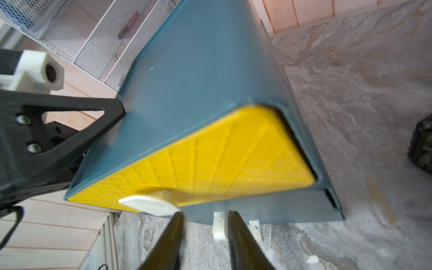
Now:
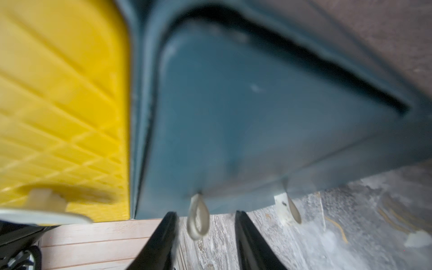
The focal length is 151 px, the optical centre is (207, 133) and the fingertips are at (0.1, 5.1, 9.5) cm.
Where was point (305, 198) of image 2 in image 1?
[261, 225]
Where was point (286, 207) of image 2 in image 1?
[257, 230]
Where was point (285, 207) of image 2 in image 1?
[257, 230]
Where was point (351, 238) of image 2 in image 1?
[282, 255]
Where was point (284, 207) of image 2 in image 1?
[256, 229]
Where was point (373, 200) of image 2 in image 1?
[298, 236]
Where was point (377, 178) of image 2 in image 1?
[303, 224]
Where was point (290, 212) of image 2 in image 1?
[260, 233]
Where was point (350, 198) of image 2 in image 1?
[288, 232]
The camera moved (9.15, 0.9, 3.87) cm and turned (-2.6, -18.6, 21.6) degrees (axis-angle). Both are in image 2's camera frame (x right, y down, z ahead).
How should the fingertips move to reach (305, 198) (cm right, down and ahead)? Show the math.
In image 1: (261, 225)
Lens distortion: small
Corrected for the turn = (261, 225) rotated by (2.6, 18.6, -21.6) degrees = (361, 195)
Parallax in x = 361 - 305 = 56 px
Pixels from centre = 361 - 207 = 154 px
Depth = (focal length * move right - pixels from centre * move ahead) / parallax = (151 * 9.15 - 154 * 3.87) / 56 = (1381.65 - 595.98) / 56 = 785.67 / 56 = 14.0 cm
Right of the camera ≈ 9.1 cm
Down from the camera ≈ 5.7 cm
Offset = (right, down, depth) - fingertips = (9.1, 5.7, 14.0) - (0.1, 5.1, 9.5) = (9.0, 0.6, 4.5) cm
Between the fingers? no
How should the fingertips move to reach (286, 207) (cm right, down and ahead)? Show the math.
In image 1: (257, 230)
Lens distortion: small
Corrected for the turn = (257, 230) rotated by (2.6, 18.6, -21.6) degrees = (358, 201)
Parallax in x = 358 - 286 = 72 px
Pixels from centre = 358 - 207 = 151 px
Depth = (focal length * move right - pixels from centre * move ahead) / parallax = (151 * 9.15 - 151 * 3.87) / 72 = (1381.65 - 584.37) / 72 = 797.28 / 72 = 11.1 cm
Right of the camera ≈ 5.8 cm
Down from the camera ≈ 5.1 cm
Offset = (right, down, depth) - fingertips = (5.8, 5.1, 11.1) - (0.1, 5.1, 9.5) = (5.7, 0.0, 1.6) cm
Between the fingers? no
